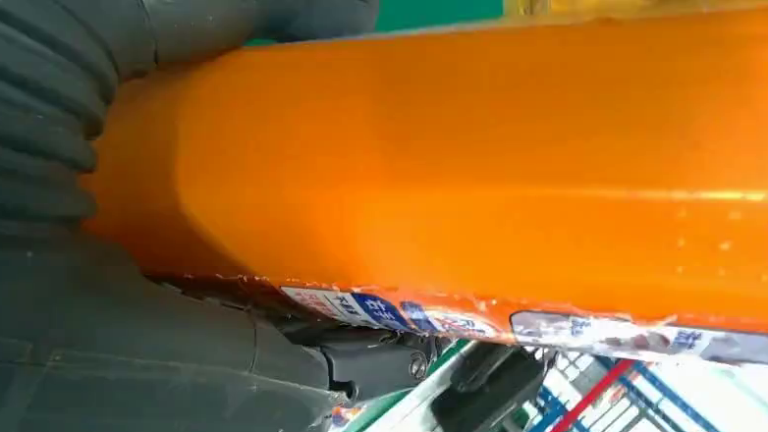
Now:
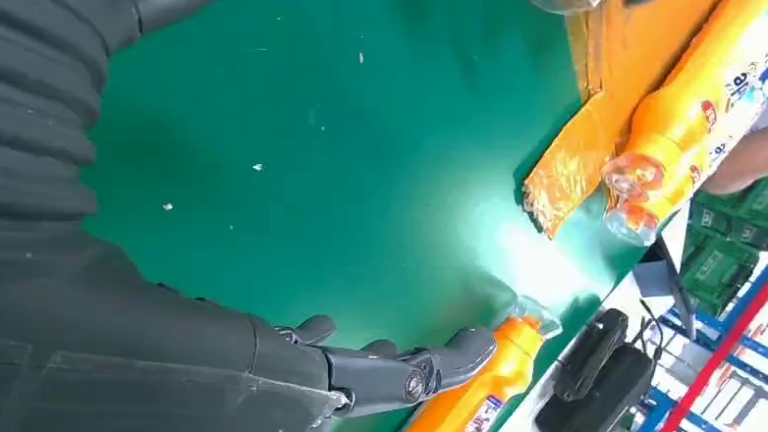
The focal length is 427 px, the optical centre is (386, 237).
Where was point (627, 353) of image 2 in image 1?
[521, 359]
